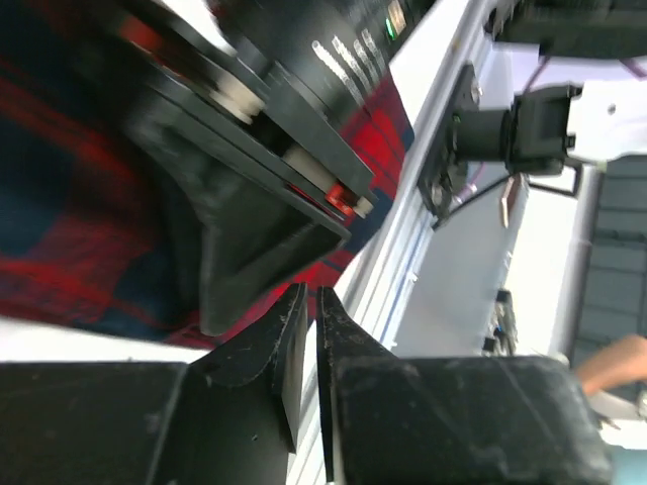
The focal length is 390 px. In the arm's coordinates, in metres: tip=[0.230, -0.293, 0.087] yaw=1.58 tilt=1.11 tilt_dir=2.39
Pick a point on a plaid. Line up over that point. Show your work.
Plaid: at (61, 202)
Where the gripper would land: (254, 277)
Error right in the picture ≈ -0.056 m
Error up in the picture ≈ 0.035 m
Picture right, in the arm's axes = (cos(yaw), sin(yaw)) = (cos(1.58), sin(1.58)) = (-0.009, 1.000)
Picture up, in the arm's axes = (-sin(yaw), cos(yaw)) = (-1.000, -0.009)
Move = error right × picture right + error up × picture up = -0.056 × (-0.009, 1.000) + 0.035 × (-1.000, -0.009) = (-0.034, -0.056) m
Goal = tip + move = (0.230, -0.293) + (-0.034, -0.056) = (0.196, -0.349) m
Distance to move = √((-0.034)² + (-0.056)²) = 0.066 m
Already lined up (within 0.02 m)? 0.066 ≥ 0.02, so no
